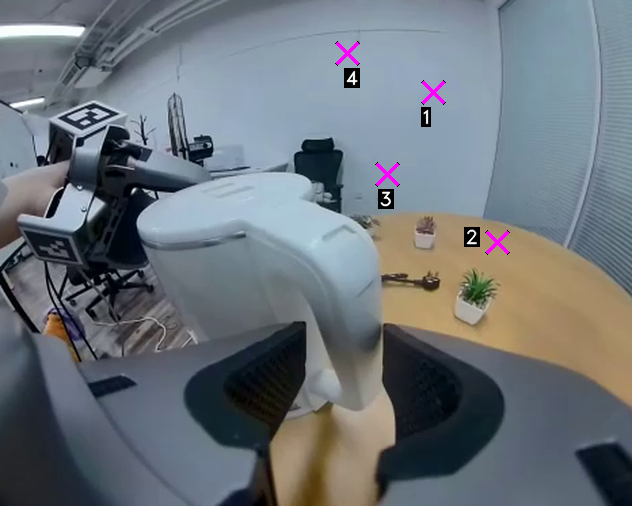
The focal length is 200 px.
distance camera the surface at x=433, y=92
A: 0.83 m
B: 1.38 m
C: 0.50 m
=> B
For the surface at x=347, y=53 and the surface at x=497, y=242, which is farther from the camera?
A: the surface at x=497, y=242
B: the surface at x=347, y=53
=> B
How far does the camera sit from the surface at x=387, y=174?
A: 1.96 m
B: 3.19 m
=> A
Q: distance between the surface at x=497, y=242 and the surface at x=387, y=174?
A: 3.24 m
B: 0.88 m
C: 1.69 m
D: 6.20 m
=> C
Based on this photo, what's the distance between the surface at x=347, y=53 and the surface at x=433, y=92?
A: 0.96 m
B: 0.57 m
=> A
